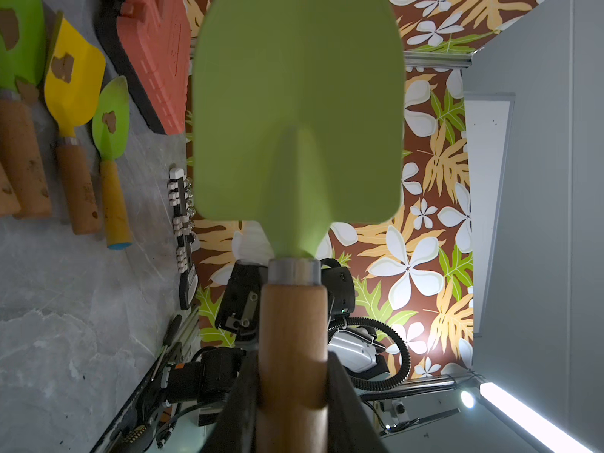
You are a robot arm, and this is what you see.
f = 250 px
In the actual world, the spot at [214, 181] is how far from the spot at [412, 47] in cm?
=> 99.3 cm
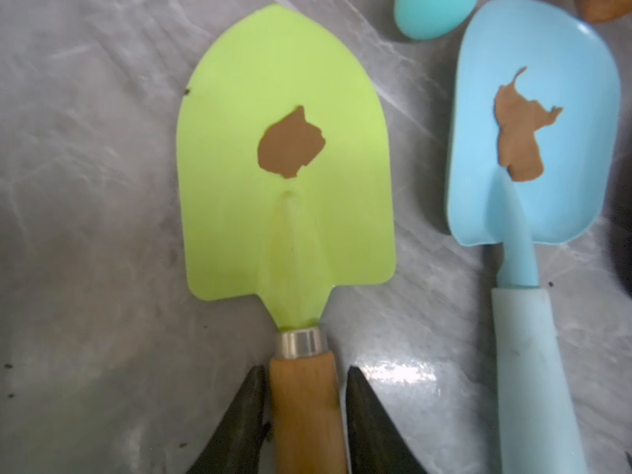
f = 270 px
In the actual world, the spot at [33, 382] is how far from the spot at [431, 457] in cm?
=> 14.7 cm
